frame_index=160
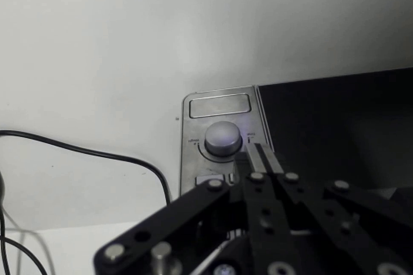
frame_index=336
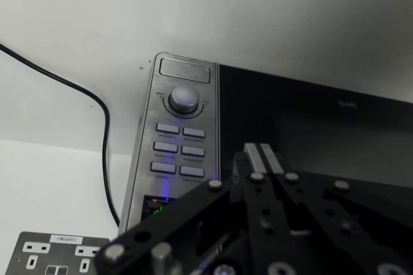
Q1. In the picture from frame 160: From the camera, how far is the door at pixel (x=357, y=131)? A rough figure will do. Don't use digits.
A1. Twenty-five centimetres

